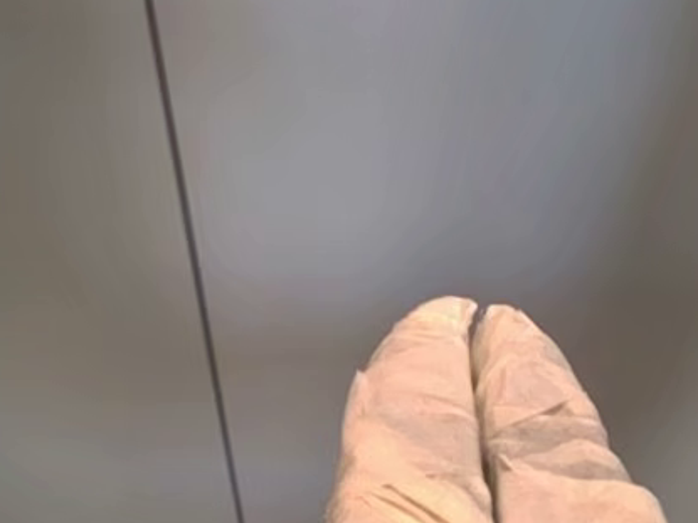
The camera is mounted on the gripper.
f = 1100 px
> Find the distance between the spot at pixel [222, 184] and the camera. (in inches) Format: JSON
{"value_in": 25.9}
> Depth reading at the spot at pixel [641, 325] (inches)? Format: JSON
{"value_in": 29.1}
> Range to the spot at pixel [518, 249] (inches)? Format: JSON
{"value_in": 27.3}
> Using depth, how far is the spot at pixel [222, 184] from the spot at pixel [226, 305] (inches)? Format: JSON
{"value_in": 3.7}
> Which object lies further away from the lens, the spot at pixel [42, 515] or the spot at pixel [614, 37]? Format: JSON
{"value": "spot at pixel [42, 515]"}
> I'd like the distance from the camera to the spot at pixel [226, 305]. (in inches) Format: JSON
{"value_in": 28.3}
